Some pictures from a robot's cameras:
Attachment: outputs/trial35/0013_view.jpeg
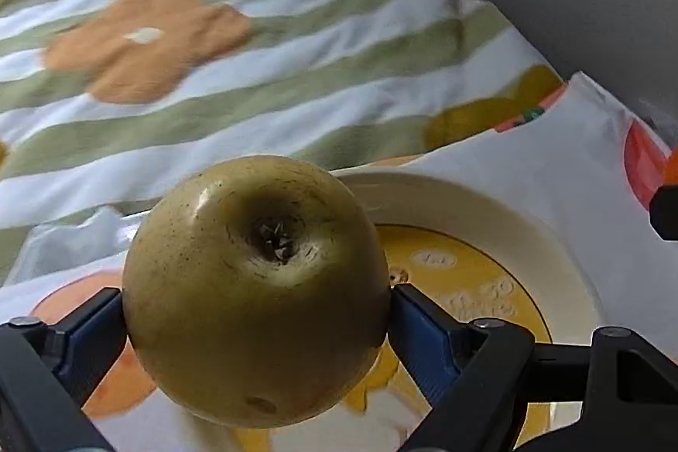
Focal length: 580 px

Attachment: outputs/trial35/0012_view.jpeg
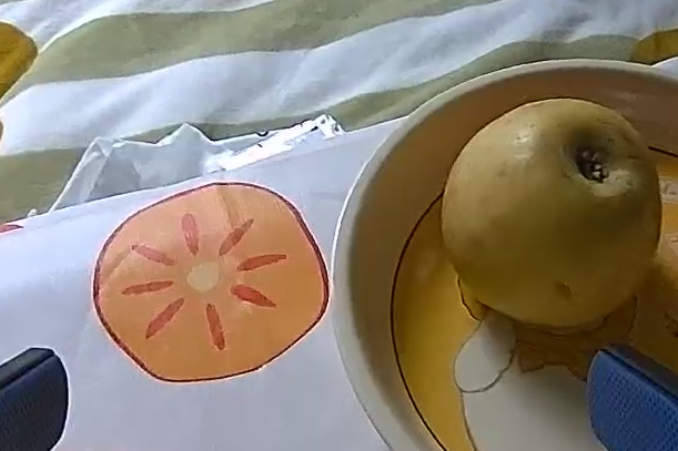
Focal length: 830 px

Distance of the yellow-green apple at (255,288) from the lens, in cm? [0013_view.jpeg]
That's 11.4 cm.
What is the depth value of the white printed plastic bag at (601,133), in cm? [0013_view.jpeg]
It's roughly 33.6 cm from the lens.
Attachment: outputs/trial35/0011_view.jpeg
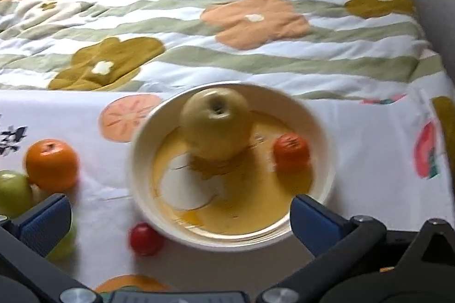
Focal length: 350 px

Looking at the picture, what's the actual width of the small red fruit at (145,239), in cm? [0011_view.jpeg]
That'd be about 3.1 cm.
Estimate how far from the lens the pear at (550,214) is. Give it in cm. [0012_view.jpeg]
That's 23.2 cm.
